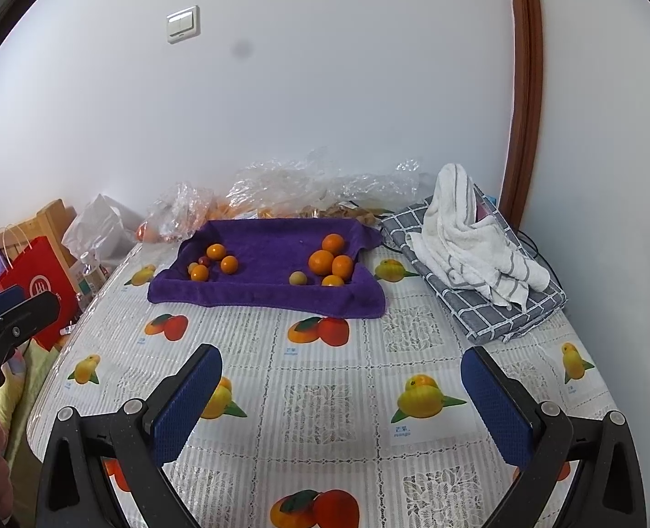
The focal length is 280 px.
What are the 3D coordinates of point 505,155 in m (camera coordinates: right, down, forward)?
(0.446, -0.275, 0.561)

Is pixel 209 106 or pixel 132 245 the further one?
pixel 132 245

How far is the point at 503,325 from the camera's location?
315mm

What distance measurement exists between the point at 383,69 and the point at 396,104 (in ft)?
0.28

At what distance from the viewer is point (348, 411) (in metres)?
0.27

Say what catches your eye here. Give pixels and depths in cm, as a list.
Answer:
- grey checked cloth (488, 322): 32.0 cm
- purple towel (263, 296): 40.4 cm
- fruit-print tablecloth (318, 394): 29.5 cm

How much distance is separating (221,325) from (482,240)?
405mm

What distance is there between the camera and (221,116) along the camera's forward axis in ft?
1.84

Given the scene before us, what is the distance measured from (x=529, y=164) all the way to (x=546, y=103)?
16.3 cm

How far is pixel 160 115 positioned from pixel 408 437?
0.81 m

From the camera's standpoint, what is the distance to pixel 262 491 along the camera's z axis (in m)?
0.20

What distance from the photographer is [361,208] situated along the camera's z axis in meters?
0.59

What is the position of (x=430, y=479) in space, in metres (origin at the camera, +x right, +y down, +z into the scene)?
(0.098, 0.208, 0.199)

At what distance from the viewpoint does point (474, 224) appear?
0.38 m

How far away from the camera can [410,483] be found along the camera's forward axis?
0.20 m

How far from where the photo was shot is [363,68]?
1.602 feet

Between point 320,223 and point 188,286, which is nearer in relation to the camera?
point 188,286
